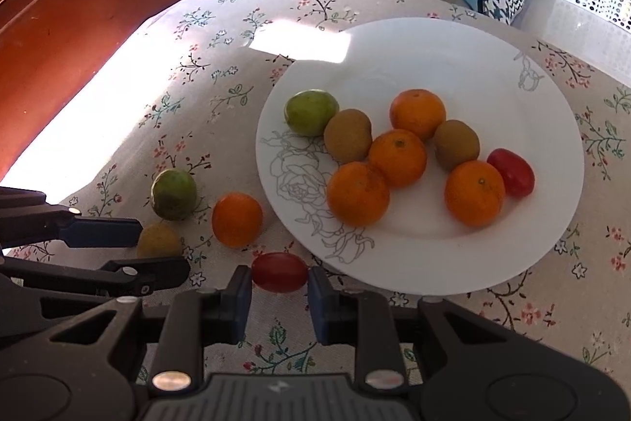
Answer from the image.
Measured from the camera, the farther of the green fruit at <310, 109> and the white plate is the green fruit.
The distance from the camera to the kiwi at <456, 142> is 17.1 centimetres.
The green fruit at <310, 109> measures 2.6 centimetres across.
